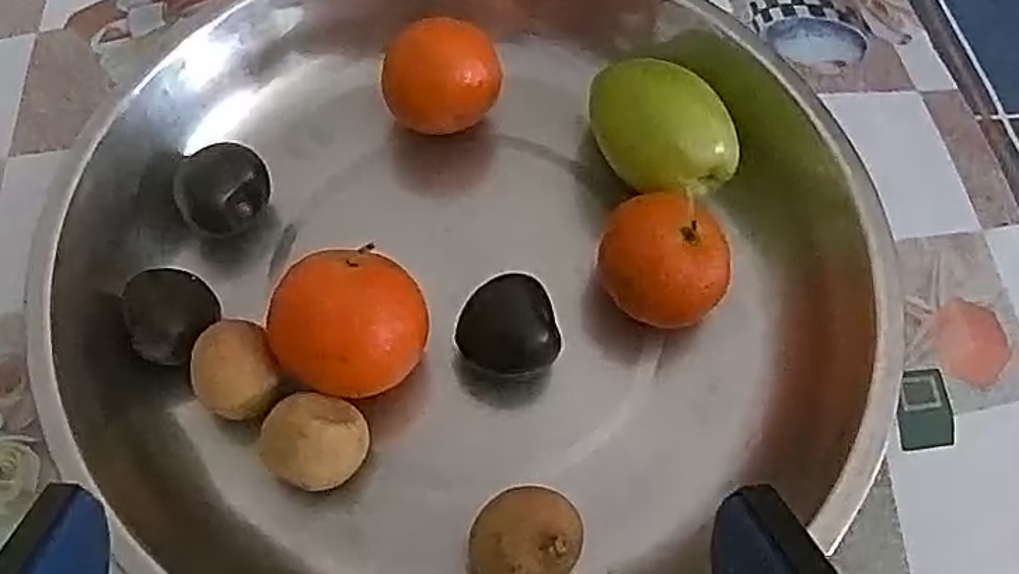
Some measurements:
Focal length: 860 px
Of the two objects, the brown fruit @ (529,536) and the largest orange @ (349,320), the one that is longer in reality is the largest orange.
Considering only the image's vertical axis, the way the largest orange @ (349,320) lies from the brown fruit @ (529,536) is up.
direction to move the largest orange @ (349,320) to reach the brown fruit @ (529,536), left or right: right
